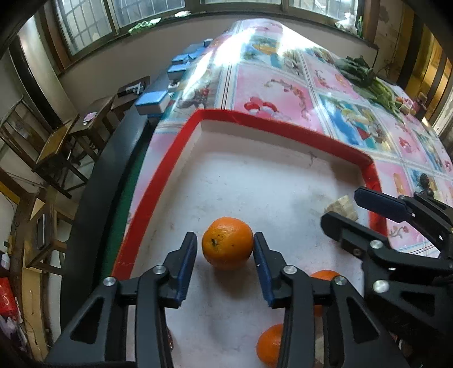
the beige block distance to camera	11.8 cm
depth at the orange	10.0 cm
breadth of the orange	3.3 cm
